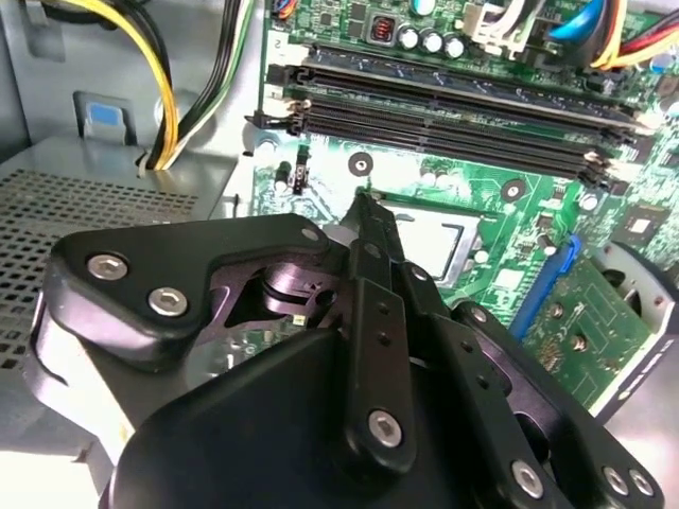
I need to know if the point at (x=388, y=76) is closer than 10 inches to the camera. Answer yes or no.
Yes.
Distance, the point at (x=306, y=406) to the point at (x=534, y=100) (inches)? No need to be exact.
6 inches.
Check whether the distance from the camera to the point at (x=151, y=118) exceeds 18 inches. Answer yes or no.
No.
